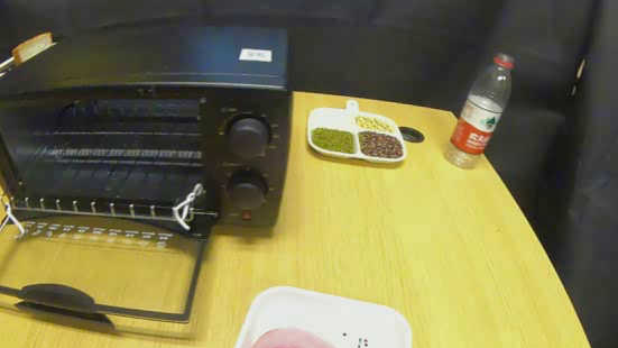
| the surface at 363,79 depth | 779 millimetres. |
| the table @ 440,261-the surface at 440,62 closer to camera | The table @ 440,261. |
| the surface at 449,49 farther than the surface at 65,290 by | 466 millimetres. |
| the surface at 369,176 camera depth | 539 millimetres. |
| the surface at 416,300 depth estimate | 337 millimetres. |
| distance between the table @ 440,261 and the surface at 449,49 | 589 millimetres. |
